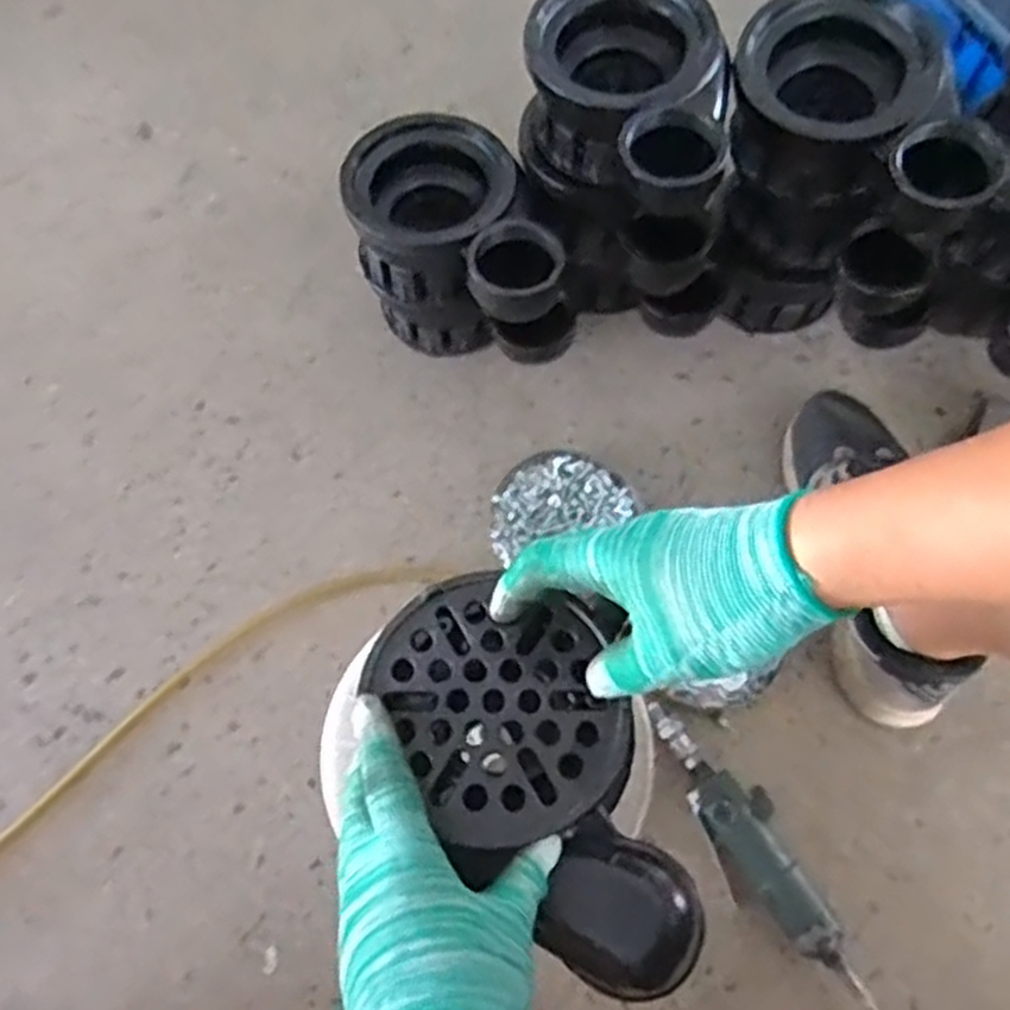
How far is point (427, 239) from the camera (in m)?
0.744
